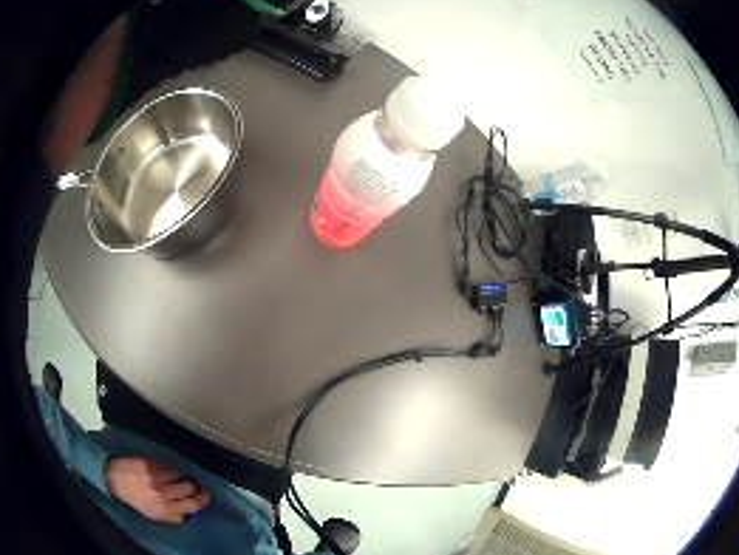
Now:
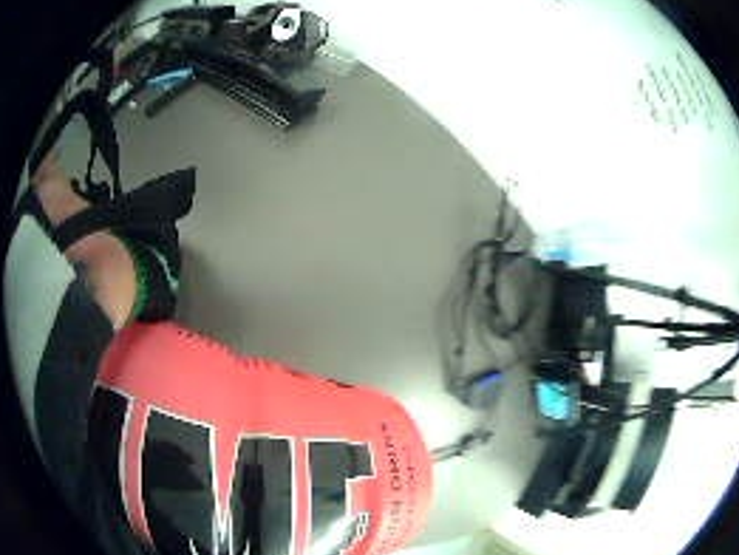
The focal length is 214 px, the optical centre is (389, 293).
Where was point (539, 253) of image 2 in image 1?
[526, 194]
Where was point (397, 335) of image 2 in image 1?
[409, 228]
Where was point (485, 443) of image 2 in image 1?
[493, 356]
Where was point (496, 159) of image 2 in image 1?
[480, 114]
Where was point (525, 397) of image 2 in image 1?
[528, 321]
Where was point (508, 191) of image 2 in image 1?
[493, 141]
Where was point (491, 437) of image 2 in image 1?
[498, 353]
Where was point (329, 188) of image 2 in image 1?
[352, 119]
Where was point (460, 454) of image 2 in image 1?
[476, 363]
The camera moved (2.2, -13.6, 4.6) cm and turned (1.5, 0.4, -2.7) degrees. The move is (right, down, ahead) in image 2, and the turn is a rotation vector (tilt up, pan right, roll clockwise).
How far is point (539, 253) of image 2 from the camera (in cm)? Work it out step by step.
In image 1: (526, 194)
Lens distortion: too large to triangulate
Depth ≈ 41.4 cm
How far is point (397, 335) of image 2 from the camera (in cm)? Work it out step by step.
In image 1: (409, 228)
Lens distortion: small
With the camera's turn undone = (409, 228) rotated by (-1.5, -0.4, 2.7) degrees = (410, 235)
Disparity in y = 235 - 335 = -100 px
Pixels from centre = 235 - 293 = -58 px
Depth = (focal length * move down - pixels from centre * move ahead) / disparity = (214 * (-13.6) - (-58) * 4.6) / (-100) = (-2910.4 - (-266.8)) / (-100) = -2643.6 / (-100) = 26.4 cm
